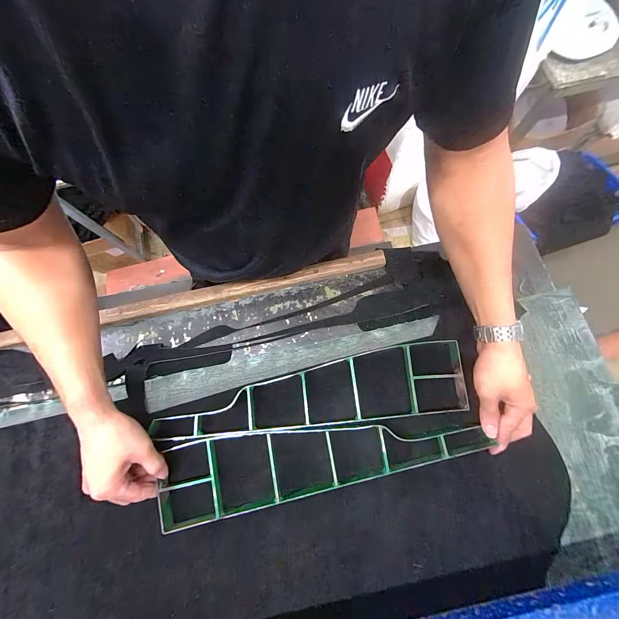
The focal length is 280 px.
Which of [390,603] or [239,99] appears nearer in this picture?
[239,99]

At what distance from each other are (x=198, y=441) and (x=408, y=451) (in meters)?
0.31

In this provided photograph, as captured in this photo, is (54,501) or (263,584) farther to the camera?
(54,501)

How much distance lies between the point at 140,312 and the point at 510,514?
25.25 inches

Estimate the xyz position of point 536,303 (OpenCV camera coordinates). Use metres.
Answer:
(0.378, -0.010, 0.470)

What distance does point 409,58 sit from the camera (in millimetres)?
190

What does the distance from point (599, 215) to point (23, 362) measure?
2200 mm

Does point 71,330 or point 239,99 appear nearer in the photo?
point 239,99

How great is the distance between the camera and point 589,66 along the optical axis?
1.02 m

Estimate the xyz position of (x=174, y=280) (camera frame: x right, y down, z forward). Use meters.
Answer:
(-0.747, -0.159, 1.562)

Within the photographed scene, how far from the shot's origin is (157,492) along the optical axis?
1.274ft

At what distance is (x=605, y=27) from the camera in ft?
3.19

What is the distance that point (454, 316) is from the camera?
0.46 metres

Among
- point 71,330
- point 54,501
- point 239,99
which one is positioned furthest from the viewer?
point 54,501

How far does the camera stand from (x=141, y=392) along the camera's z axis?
453 millimetres

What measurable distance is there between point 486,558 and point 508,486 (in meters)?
0.10

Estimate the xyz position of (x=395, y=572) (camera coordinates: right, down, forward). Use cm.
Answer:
(11.4, 34.7, 37.3)

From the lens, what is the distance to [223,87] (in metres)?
0.17

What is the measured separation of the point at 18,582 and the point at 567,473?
78.6cm

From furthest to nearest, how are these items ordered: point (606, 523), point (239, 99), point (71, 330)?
point (606, 523)
point (71, 330)
point (239, 99)

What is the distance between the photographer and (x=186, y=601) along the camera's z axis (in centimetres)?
38.6

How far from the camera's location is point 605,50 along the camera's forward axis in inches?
39.19

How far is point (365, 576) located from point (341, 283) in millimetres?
426
